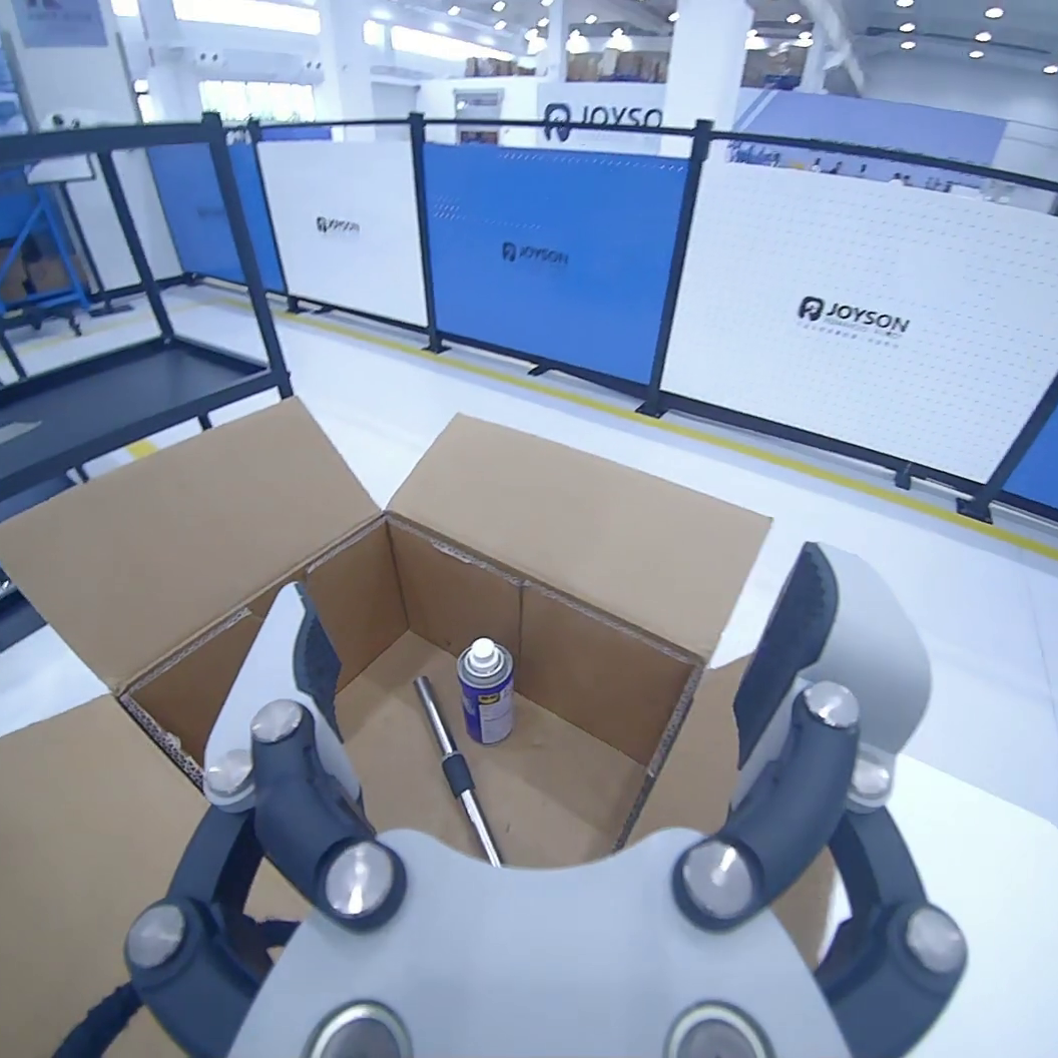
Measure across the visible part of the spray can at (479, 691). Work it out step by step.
True size ≈ 3.9 cm
Edge pixels: (460, 692), (514, 690)
Apparent size = √((514 - 460)² + (692 - 690)²) = 54 px
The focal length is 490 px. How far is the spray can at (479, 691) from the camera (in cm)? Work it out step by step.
Distance = focal length × true size / apparent size = 490 × 3.9 / 54 = 35.4 cm
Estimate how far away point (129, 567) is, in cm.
30.1
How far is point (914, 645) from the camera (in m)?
0.077
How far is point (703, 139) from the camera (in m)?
1.816
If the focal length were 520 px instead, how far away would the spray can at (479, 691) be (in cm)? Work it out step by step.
Distance = focal length × true size / apparent size = 520 × 3.9 / 54 = 37.6 cm
